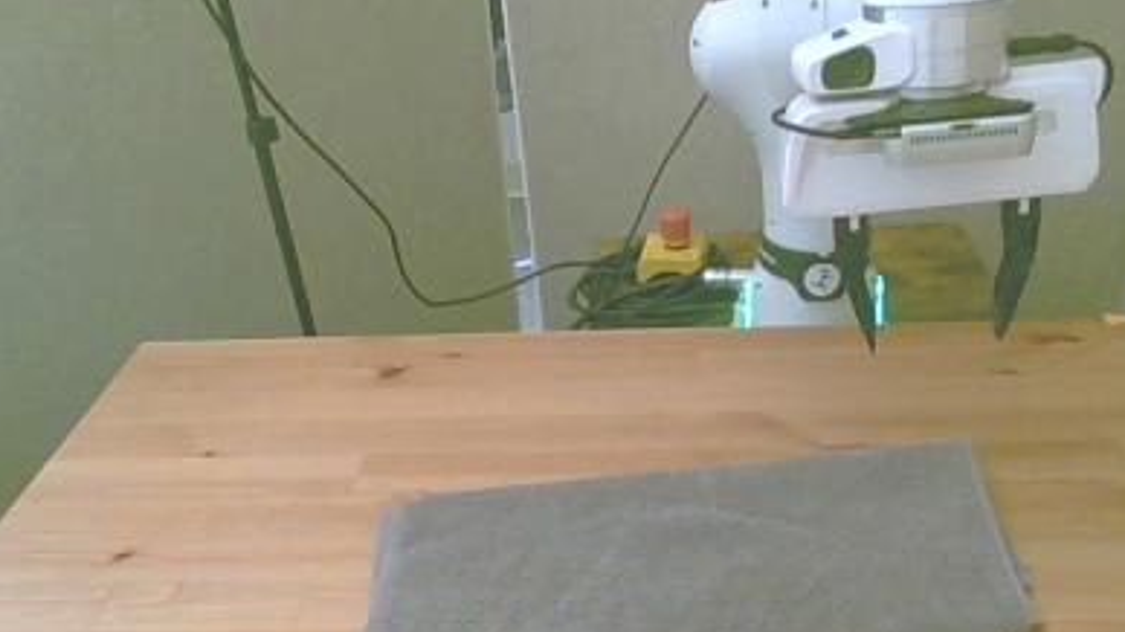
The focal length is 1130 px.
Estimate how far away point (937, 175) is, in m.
0.705
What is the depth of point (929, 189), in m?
0.709
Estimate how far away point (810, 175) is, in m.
0.705
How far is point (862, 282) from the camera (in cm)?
74.5
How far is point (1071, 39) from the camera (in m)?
0.682
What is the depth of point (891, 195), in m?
0.711
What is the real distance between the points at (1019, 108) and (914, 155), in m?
0.067
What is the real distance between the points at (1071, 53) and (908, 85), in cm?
11.1
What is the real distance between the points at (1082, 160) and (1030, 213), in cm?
4.4
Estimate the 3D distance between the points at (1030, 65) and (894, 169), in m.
0.101
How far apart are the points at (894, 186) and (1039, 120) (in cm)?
9.4
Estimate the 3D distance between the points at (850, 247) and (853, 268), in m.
0.014
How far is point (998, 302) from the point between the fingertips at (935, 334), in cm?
4.7
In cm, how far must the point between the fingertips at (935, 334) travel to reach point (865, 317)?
5.5
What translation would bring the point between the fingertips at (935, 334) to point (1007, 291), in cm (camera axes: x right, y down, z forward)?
4.1, -2.7, -2.6
